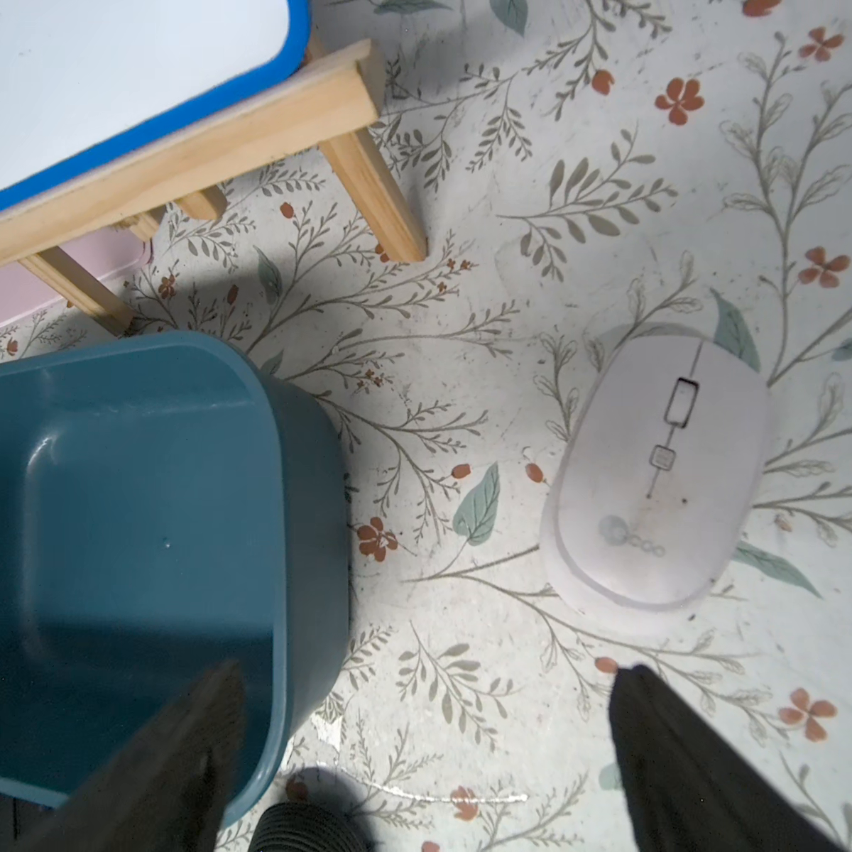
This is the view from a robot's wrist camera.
In this image, the depth of the ribbed white mouse seen at 662,466 is roughly 154mm.
